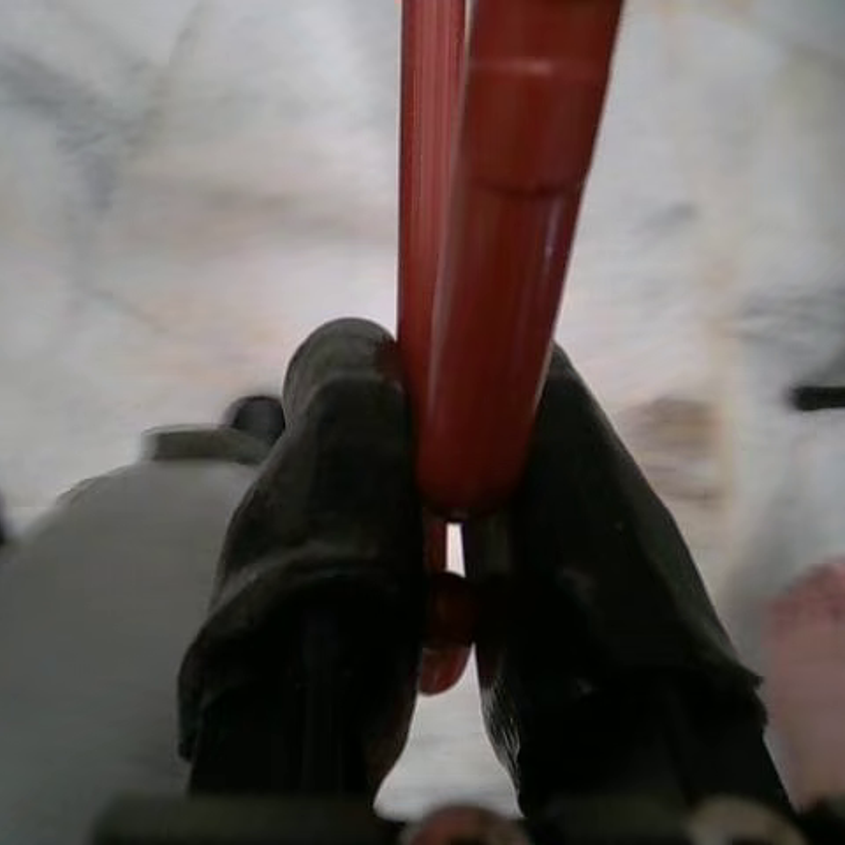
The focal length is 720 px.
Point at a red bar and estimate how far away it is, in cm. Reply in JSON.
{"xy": [541, 53], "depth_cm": 6.2}
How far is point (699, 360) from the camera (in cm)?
66.7
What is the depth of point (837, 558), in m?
0.76
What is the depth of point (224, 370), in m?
0.61
